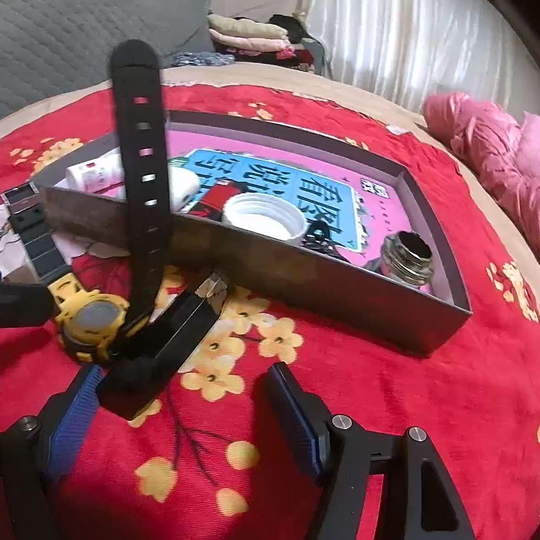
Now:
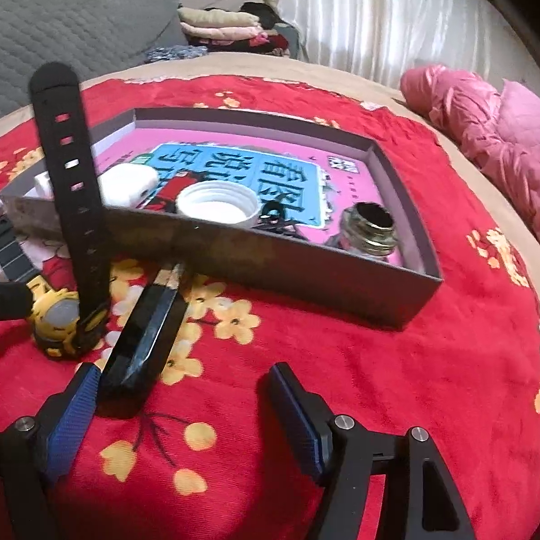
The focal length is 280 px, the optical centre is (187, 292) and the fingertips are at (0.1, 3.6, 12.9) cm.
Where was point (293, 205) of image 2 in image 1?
[332, 226]
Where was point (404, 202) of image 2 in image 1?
[434, 232]
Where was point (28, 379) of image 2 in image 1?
[49, 383]
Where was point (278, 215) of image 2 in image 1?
[322, 235]
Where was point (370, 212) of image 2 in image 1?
[411, 241]
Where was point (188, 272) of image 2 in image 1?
[226, 284]
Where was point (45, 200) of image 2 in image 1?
[77, 192]
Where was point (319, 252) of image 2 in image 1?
[362, 276]
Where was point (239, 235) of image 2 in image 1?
[285, 252]
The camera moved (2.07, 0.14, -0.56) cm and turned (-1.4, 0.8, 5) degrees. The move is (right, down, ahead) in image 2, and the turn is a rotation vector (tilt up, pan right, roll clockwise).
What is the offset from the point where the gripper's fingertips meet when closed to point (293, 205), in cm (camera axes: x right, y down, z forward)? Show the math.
In image 1: (332, 226)
Lens distortion: too large to triangulate
Estimated depth: about 18.6 cm
Right of the camera: about 7.7 cm
Down from the camera: about -6.3 cm
Offset = (right, down, depth) - fingertips = (7.7, -6.3, 18.6) - (0.1, 3.6, 12.9) = (7.6, -9.9, 5.7) cm
Would closing now pinch that exact spot? no
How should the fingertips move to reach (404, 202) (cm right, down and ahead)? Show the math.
In image 1: (434, 232)
Lens distortion: too large to triangulate
Estimated depth: about 15.4 cm
Right of the camera: about 16.2 cm
Down from the camera: about -6.7 cm
Offset = (right, down, depth) - fingertips = (16.2, -6.7, 15.4) - (0.1, 3.6, 12.9) = (16.1, -10.3, 2.5) cm
Would closing now pinch that exact spot? no
